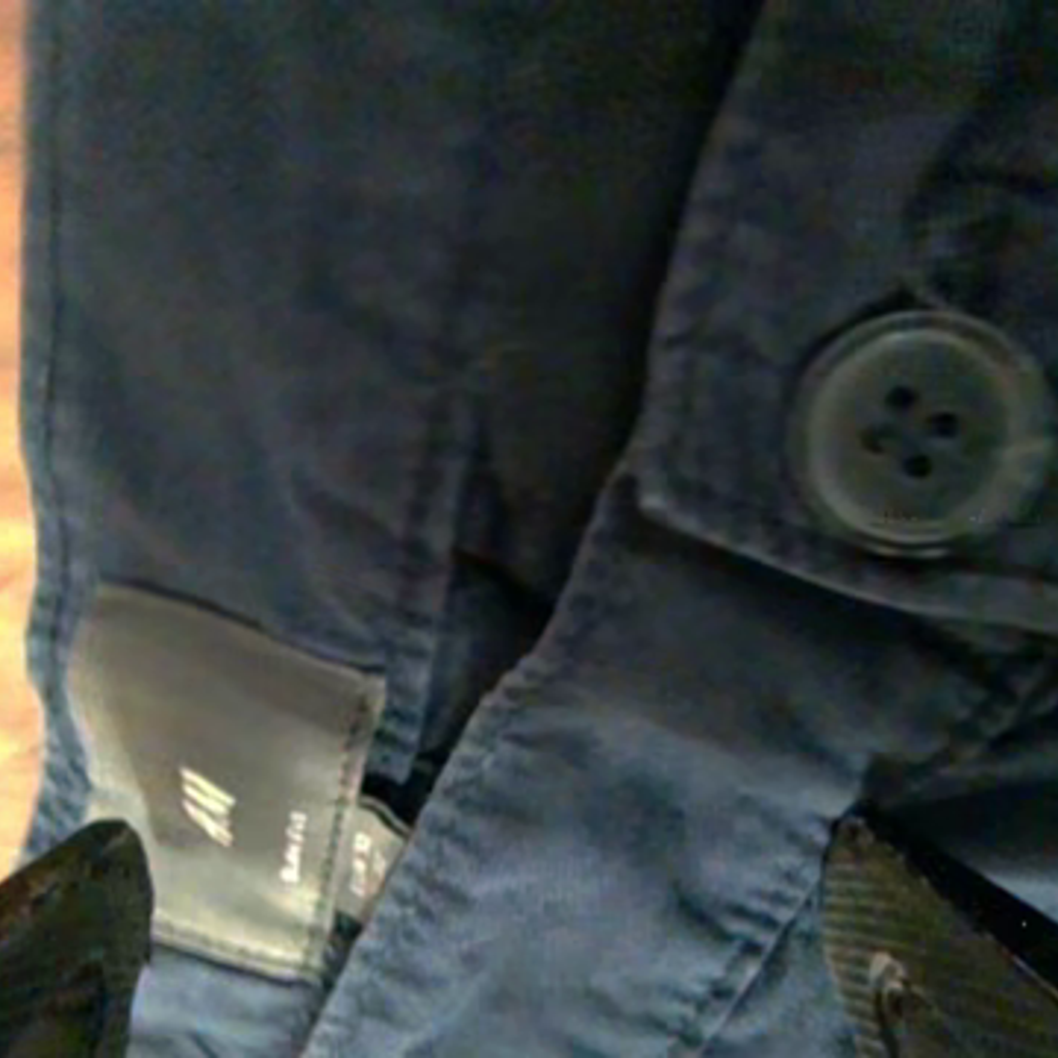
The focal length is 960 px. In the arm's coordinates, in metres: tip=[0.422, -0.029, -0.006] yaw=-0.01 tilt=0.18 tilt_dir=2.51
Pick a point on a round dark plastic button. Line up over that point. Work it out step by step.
Round dark plastic button: pixel (921, 442)
Going straight down, the gripper lands at: (478, 860)
Gap right in the image ≈ 0.037 m
Gap up in the image ≈ 0.045 m
Image right, in the arm's axes = (cos(yaw), sin(yaw)) = (cos(-0.01), sin(-0.01)) = (1.000, -0.010)
Image up, in the arm's axes = (-sin(yaw), cos(yaw)) = (0.010, 1.000)
Move = gap right × image right + gap up × image up = 0.037 × (1.000, -0.010) + 0.045 × (0.010, 1.000) = (0.037, 0.045) m
New position = tip + move = (0.422, -0.029) + (0.037, 0.045) = (0.459, 0.016) m
Length of the move = √(0.037² + 0.045²) = 0.058 m
Lined up already (within 0.02 m)? 0.058 ≥ 0.02, so no
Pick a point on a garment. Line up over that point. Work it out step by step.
Garment: pixel (462, 251)
Going straight down, the gripper lands at: (478, 860)
Gap right in the image ≈ -0.002 m
Gap up in the image ≈ 0.059 m
Image right, in the arm's axes = (cos(yaw), sin(yaw)) = (cos(-0.01), sin(-0.01)) = (1.000, -0.010)
Image up, in the arm's axes = (-sin(yaw), cos(yaw)) = (0.010, 1.000)
Move = gap right × image right + gap up × image up = -0.002 × (1.000, -0.010) + 0.059 × (0.010, 1.000) = (-0.001, 0.059) m
New position = tip + move = (0.422, -0.029) + (-0.001, 0.059) = (0.421, 0.030) m
Length of the move = √((-0.001)² + 0.059²) = 0.059 m
Lined up already (within 0.02 m)? 0.059 ≥ 0.02, so no
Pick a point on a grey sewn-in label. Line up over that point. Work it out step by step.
Grey sewn-in label: pixel (227, 724)
Going straight down, the gripper lands at: (478, 860)
Gap right in the image ≈ -0.026 m
Gap up in the image ≈ 0.013 m
Image right, in the arm's axes = (cos(yaw), sin(yaw)) = (cos(-0.01), sin(-0.01)) = (1.000, -0.010)
Image up, in the arm's axes = (-sin(yaw), cos(yaw)) = (0.010, 1.000)
Move = gap right × image right + gap up × image up = -0.026 × (1.000, -0.010) + 0.013 × (0.010, 1.000) = (-0.026, 0.013) m
New position = tip + move = (0.422, -0.029) + (-0.026, 0.013) = (0.396, -0.016) m
Length of the move = √((-0.026)² + 0.013²) = 0.029 m
Lined up already (within 0.02 m)? 0.029 ≥ 0.02, so no
